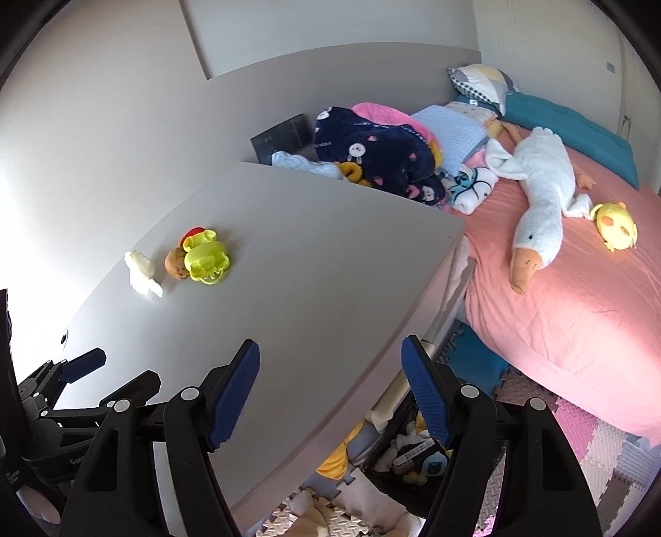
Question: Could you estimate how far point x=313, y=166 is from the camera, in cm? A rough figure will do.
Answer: 54 centimetres.

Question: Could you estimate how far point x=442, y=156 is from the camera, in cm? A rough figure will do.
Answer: 56 centimetres.

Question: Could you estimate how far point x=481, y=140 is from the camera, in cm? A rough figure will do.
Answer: 71 centimetres.

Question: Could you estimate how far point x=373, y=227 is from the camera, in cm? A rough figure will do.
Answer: 28 centimetres.

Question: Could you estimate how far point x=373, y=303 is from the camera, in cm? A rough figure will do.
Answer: 22 centimetres.

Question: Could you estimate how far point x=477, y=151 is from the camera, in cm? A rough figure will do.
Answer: 69 centimetres.

